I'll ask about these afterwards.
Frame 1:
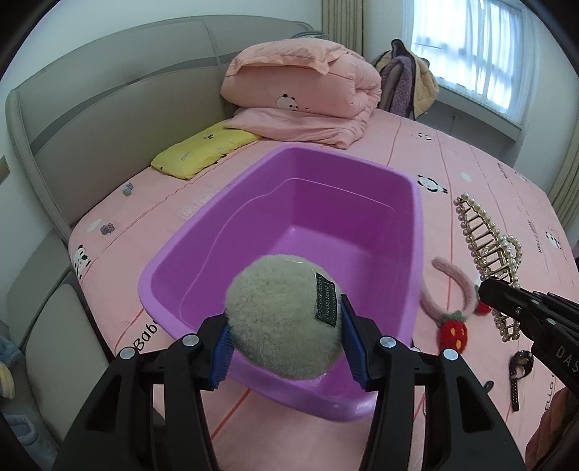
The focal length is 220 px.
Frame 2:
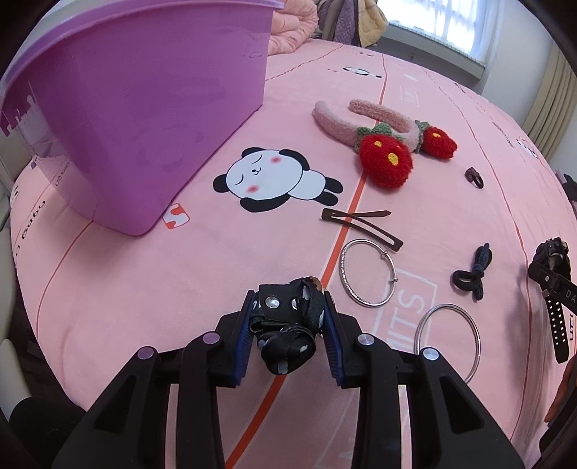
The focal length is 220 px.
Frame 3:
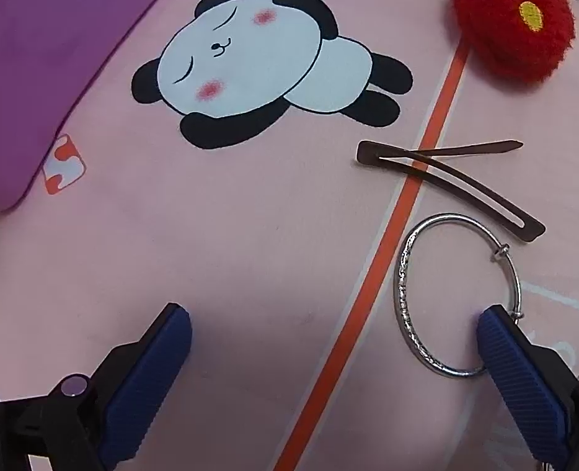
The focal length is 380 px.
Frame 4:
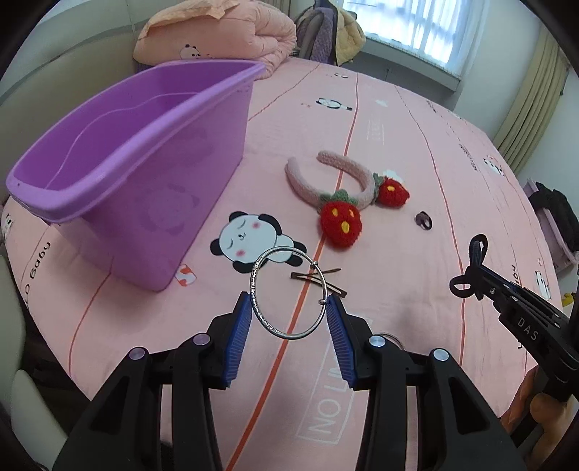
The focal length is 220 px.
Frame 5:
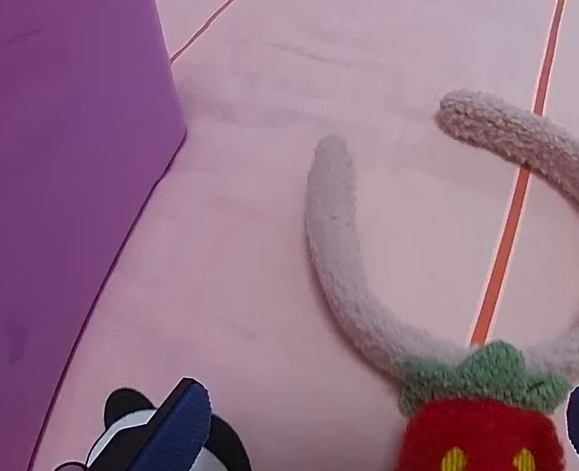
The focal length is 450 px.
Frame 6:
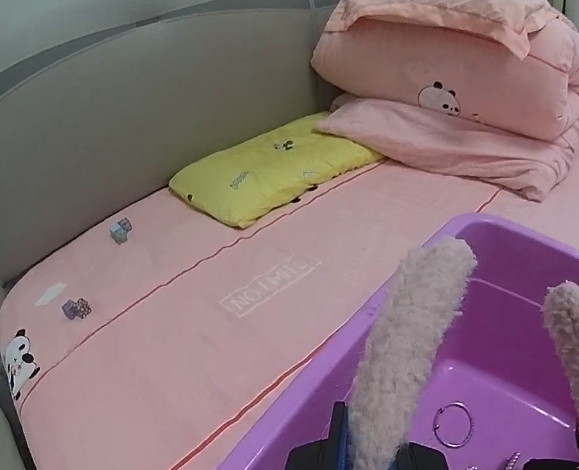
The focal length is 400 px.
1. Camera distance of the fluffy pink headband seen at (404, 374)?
About 10.2 centimeters.
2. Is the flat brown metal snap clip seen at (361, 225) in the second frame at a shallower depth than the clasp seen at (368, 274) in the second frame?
Nope.
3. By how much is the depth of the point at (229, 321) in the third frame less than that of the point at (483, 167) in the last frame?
62.1 centimeters.
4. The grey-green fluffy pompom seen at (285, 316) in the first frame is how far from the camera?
About 9.1 centimeters.
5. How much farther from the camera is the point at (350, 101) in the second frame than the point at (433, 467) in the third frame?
21.7 centimeters.
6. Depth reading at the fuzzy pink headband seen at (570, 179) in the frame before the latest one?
About 18.5 centimeters.
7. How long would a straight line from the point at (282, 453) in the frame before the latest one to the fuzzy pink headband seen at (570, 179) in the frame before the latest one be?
About 18.1 centimeters.
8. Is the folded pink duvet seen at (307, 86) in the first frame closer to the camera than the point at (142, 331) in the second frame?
Nope.
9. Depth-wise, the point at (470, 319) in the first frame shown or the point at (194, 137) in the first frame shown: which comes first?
The point at (470, 319) in the first frame shown.
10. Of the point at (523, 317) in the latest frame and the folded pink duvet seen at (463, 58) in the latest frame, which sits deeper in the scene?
The folded pink duvet seen at (463, 58) in the latest frame.
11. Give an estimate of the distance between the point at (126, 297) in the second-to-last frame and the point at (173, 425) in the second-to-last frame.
About 12.5 centimeters.
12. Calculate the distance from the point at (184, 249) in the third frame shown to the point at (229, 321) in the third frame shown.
About 3.0 centimeters.
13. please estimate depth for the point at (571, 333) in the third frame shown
About 10.4 centimeters.
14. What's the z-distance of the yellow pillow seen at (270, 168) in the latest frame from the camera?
About 77.0 centimeters.
